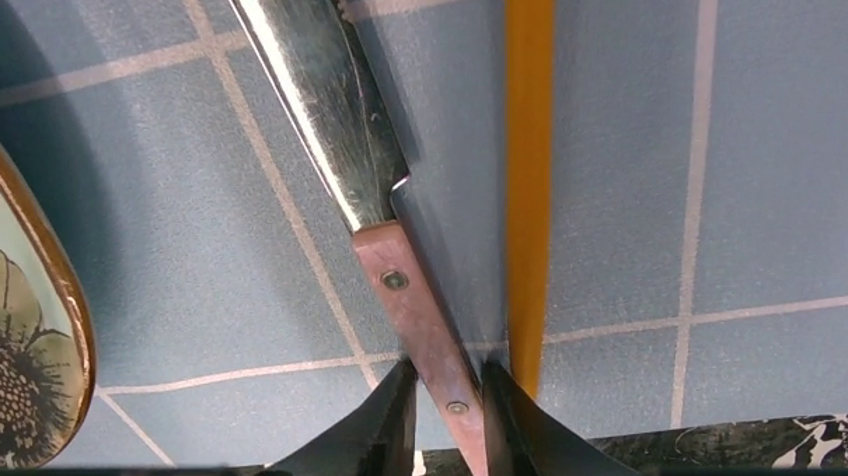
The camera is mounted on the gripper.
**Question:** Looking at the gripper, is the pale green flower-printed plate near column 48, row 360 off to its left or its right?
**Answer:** left

